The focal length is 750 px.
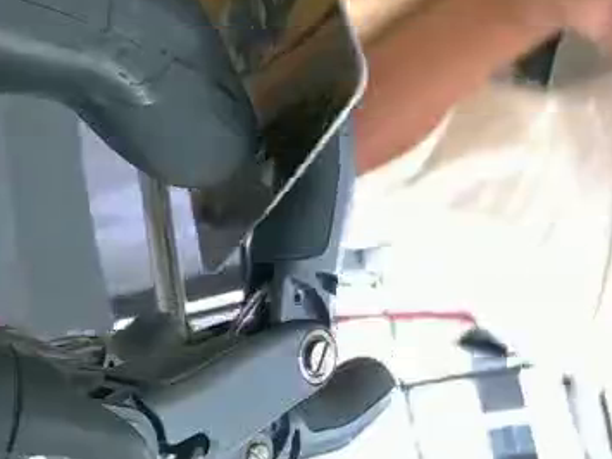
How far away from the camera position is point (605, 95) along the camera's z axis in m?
0.710

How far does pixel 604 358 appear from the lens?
2.340 feet

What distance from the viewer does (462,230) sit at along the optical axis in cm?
68.7

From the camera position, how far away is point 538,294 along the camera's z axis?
0.695m

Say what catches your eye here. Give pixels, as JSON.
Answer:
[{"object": "glossy printed card", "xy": [268, 0]}]

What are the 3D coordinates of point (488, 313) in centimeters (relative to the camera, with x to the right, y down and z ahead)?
(16.5, 7.6, 70.4)

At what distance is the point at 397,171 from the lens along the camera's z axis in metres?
0.680

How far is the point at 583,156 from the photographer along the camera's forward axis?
697 mm

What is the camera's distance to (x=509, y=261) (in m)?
0.690

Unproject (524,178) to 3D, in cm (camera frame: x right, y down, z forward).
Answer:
(19.4, -4.7, 68.8)

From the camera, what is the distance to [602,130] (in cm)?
70.1

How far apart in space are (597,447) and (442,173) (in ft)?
4.692
